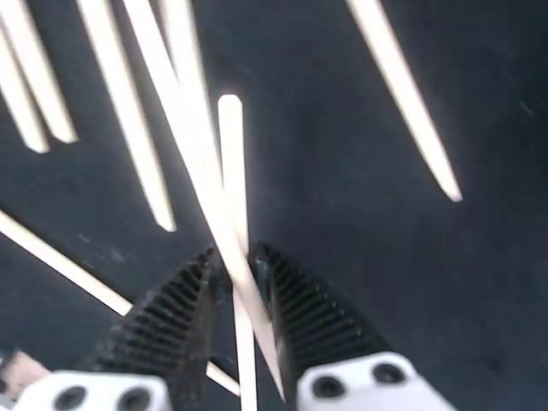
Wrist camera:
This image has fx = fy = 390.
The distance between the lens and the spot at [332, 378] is 0.08 m.
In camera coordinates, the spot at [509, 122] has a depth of 0.14 m.
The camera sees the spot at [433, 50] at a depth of 0.13 m.
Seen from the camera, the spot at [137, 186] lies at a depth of 0.15 m.
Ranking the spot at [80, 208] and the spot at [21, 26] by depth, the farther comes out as the spot at [80, 208].
